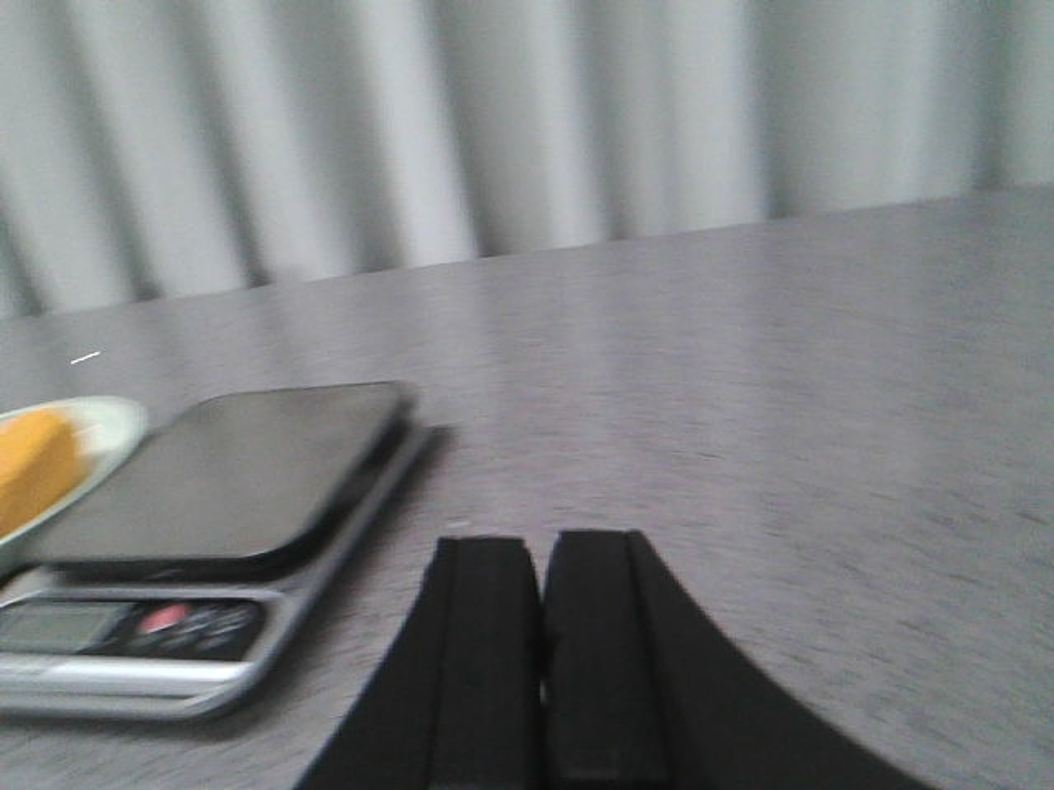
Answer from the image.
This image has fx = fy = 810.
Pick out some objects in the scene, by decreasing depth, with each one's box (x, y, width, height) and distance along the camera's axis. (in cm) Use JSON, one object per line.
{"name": "white curtain", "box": [0, 0, 1054, 316], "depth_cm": 74.6}
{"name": "white plate", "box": [0, 397, 148, 176], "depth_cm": 51.2}
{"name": "orange sponge", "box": [0, 408, 87, 129], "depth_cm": 43.8}

